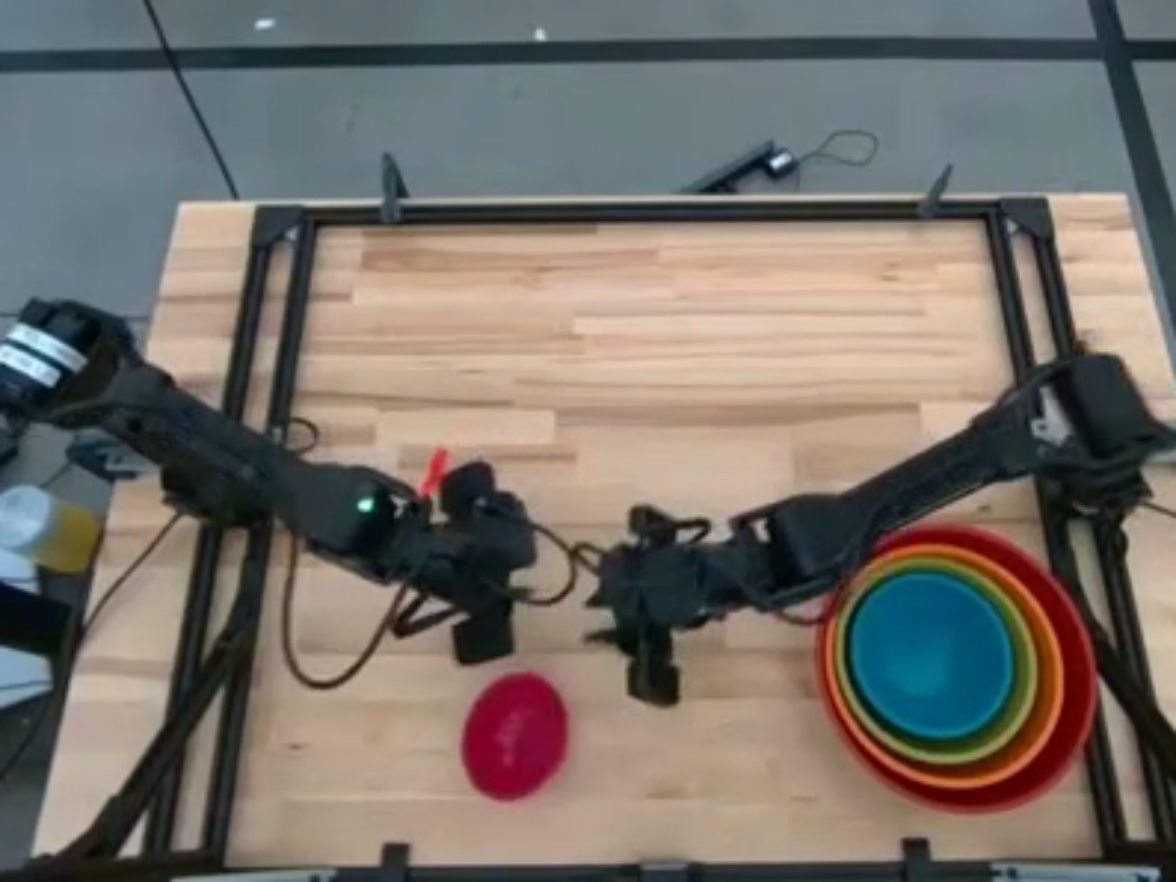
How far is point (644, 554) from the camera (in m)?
0.820
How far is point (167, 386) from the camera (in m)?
0.680
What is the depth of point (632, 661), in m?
0.808
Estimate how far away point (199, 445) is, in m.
0.691
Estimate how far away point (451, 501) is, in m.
0.918
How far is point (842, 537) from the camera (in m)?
0.740
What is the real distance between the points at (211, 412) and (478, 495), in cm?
27.8
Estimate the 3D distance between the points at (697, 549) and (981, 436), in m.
0.229
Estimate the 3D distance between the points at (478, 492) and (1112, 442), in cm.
55.1
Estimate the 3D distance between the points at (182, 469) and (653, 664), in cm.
46.1
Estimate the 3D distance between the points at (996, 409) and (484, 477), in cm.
47.8
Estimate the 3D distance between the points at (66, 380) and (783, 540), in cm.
55.8
